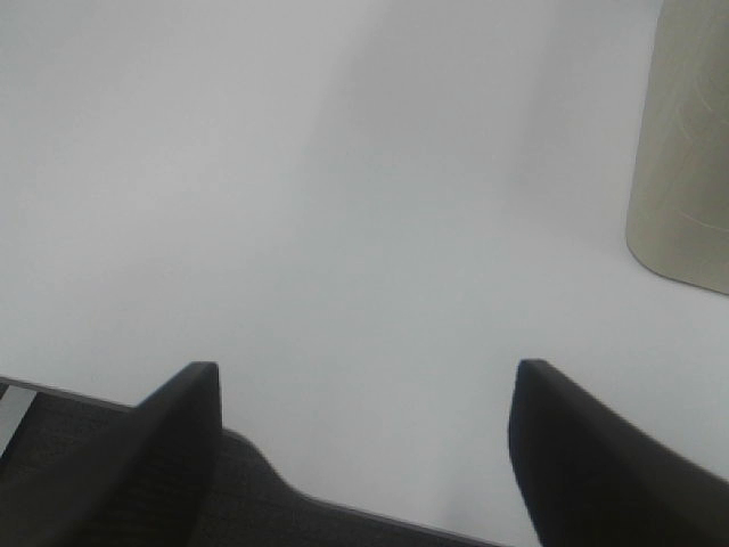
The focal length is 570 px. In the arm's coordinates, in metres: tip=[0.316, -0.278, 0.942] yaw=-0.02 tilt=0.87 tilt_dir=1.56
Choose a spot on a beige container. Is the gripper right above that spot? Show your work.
Beige container: pixel (684, 149)
Going straight down, the gripper lands at: (359, 503)
Offset right in the image ≈ 0.166 m
Offset up in the image ≈ 0.158 m
Image right, in the arm's axes = (cos(yaw), sin(yaw)) = (cos(-0.02), sin(-0.02)) = (1.000, -0.020)
Image up, in the arm's axes = (-sin(yaw), cos(yaw)) = (0.020, 1.000)
Move = offset right * image right + offset up * image up = 0.166 * (1.000, -0.020) + 0.158 * (0.020, 1.000) = (0.169, 0.155) m
New position = tip + move = (0.316, -0.278) + (0.169, 0.155) = (0.485, -0.123) m
Length of the move = sqrt(0.169^2 + 0.155^2) = 0.229 m
Lined up (within 0.02 m)? 0.229 >= 0.02, so no
